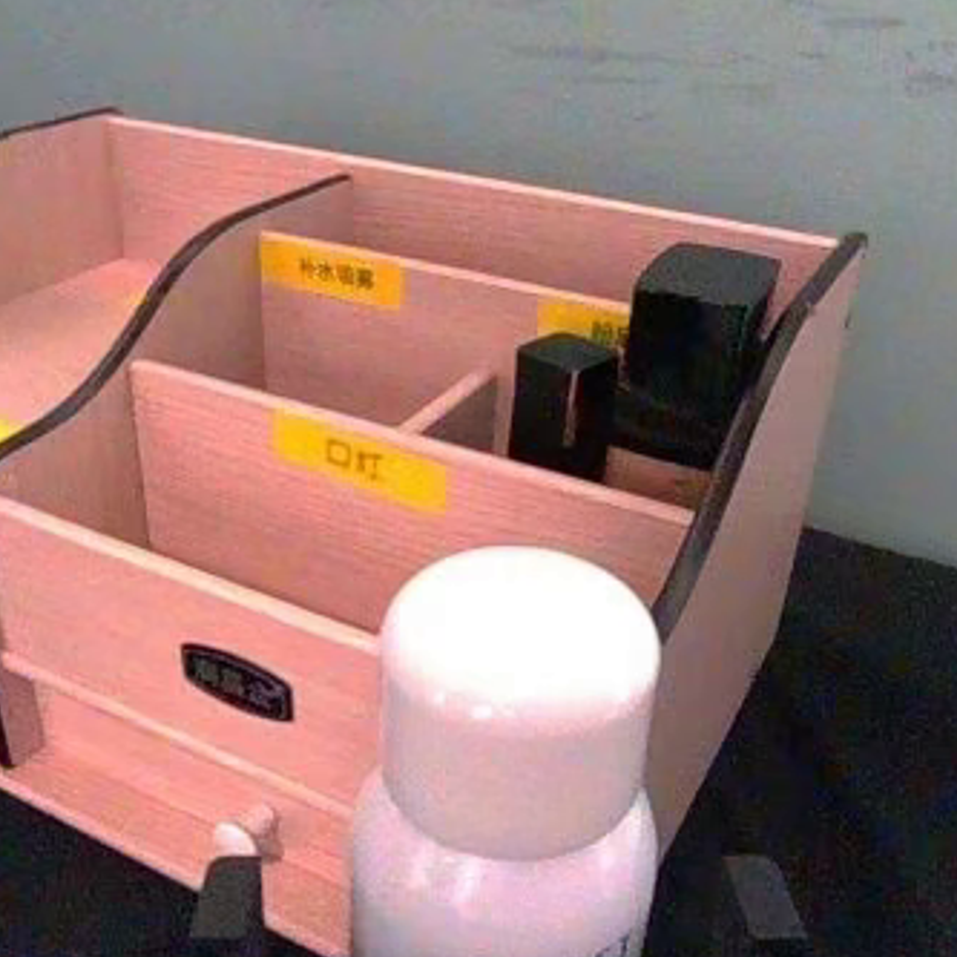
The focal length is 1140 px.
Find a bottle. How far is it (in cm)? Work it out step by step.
Location: (504, 866)
Opposite edges: (355, 840), (656, 845)
Size in the image = √((656 - 355)² + (845 - 840)²) = 301 px
Physical size ≈ 4.1 cm
Depth = focal length · physical size / size in the image = 1140 · 4.1 / 301 = 15.5 cm
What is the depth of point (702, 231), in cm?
32.5
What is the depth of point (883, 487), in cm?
43.7
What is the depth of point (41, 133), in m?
0.393
